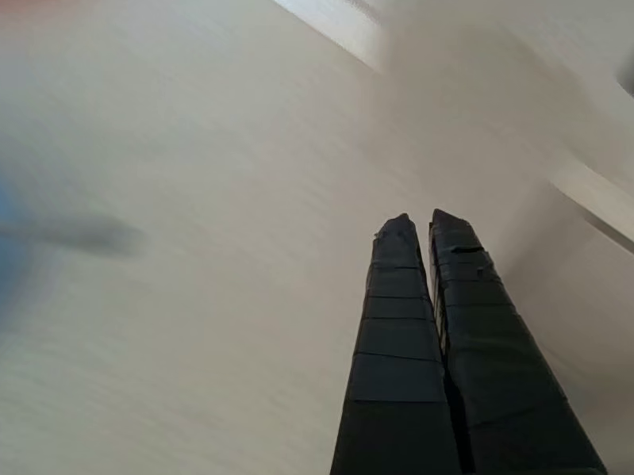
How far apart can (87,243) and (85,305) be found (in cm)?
4.0

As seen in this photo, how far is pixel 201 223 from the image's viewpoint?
33.8 cm

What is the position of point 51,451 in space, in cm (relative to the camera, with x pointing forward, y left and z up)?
(27.7, 13.5, -11.0)

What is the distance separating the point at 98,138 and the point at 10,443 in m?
0.193

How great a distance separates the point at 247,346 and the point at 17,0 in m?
0.322

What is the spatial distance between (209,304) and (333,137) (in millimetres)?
148

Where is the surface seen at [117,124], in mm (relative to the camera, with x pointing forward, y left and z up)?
(371, 134, 77)

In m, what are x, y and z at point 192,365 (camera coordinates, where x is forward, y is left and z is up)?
(0.296, 0.069, -0.072)

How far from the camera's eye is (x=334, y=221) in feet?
1.119

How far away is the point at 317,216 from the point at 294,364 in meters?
0.098

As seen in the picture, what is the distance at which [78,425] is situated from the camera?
283 mm

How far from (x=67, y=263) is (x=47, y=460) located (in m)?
0.110

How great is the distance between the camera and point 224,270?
0.323 meters

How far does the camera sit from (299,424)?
282 millimetres

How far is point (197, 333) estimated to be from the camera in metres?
0.305

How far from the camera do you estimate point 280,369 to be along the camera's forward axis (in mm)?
296

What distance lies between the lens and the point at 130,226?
335 mm

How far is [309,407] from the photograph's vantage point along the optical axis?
0.286 metres
